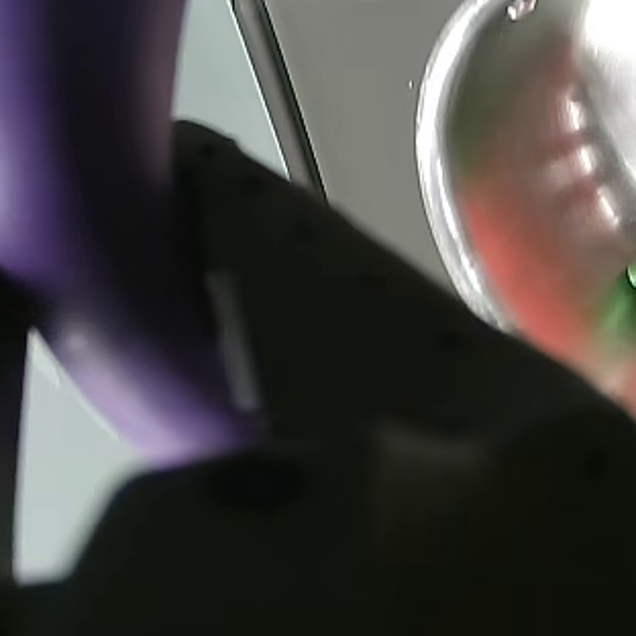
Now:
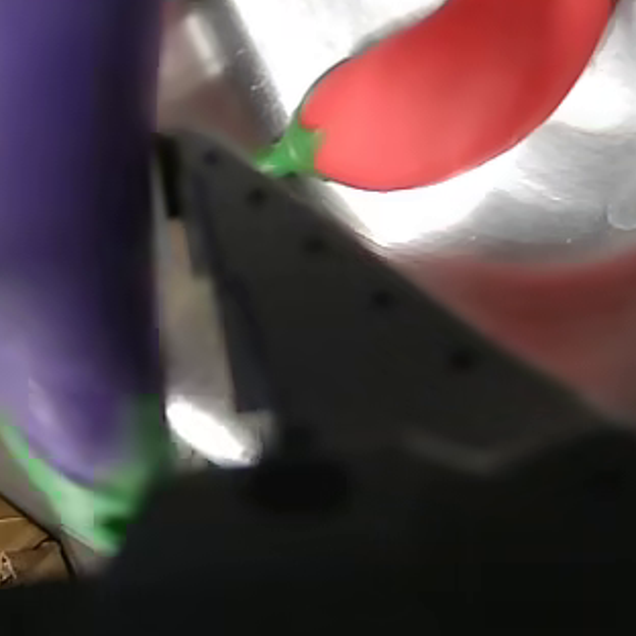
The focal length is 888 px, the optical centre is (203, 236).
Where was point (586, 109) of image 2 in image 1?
out of view
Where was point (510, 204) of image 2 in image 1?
out of view
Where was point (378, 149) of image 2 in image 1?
out of view
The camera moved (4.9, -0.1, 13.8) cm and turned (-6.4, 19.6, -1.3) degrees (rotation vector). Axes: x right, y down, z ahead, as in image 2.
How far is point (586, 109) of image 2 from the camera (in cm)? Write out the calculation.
In image 1: out of view, so can't triangulate
Depth by eye ≈ 21.1 cm
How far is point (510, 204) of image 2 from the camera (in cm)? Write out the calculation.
In image 1: out of view, so can't triangulate
Depth by eye ≈ 23.6 cm
